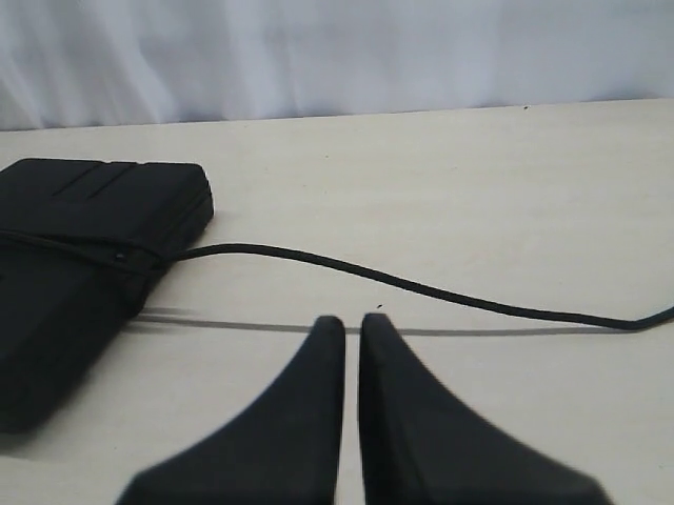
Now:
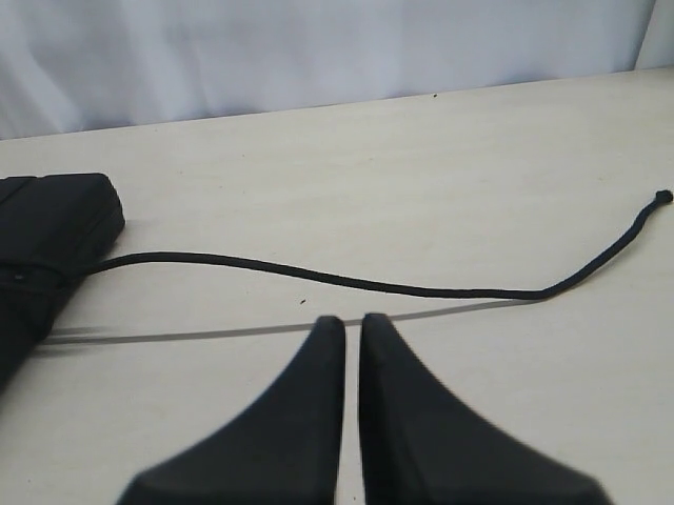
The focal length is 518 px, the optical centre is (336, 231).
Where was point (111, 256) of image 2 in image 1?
[200, 243]
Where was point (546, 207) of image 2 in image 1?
[644, 233]
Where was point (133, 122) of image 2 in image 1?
[225, 117]
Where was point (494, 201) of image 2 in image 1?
[586, 222]
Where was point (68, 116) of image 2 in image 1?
[166, 107]
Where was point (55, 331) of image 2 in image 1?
[146, 310]
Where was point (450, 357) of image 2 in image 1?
[532, 379]
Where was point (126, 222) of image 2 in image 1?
[215, 212]
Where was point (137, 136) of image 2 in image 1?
[227, 130]
